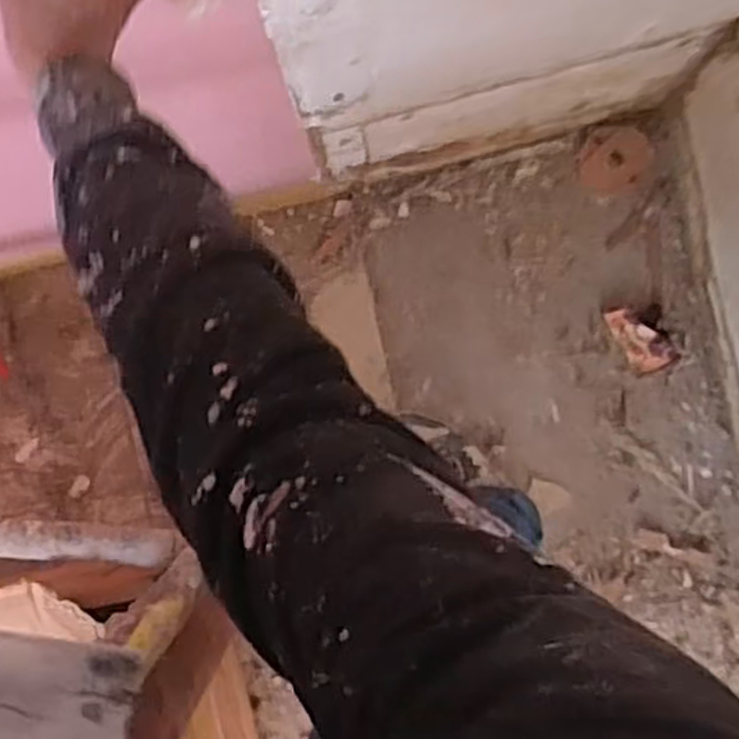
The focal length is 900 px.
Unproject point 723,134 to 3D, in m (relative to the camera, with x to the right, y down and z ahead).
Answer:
(0.440, -0.294, 1.214)

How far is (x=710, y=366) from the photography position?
1.377 meters

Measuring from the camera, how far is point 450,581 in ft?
0.870

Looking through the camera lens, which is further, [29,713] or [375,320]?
[375,320]

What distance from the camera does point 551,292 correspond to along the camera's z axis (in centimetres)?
141.3

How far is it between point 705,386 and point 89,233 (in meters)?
1.148

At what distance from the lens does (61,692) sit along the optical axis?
225mm

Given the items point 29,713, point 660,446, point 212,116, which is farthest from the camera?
point 660,446

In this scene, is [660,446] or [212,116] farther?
[660,446]

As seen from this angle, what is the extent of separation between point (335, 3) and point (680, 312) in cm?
80.8

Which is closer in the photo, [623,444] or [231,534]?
[231,534]

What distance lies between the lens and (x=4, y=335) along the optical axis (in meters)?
1.444

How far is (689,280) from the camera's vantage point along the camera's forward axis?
53.77 inches

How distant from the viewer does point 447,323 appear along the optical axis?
143.0 cm

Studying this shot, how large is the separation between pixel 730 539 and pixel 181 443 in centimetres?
123.4

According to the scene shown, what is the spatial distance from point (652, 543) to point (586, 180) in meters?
0.552

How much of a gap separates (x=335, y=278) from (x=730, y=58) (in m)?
0.594

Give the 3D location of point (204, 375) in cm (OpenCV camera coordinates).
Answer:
(-7.3, 0.3, 38.6)

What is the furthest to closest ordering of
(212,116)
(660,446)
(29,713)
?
(660,446) > (212,116) > (29,713)

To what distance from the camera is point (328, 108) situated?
3.415 ft

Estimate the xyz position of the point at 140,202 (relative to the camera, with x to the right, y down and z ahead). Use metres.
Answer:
(-0.110, -0.079, 0.425)

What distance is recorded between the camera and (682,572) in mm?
1405

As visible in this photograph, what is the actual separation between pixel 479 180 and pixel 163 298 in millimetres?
1074
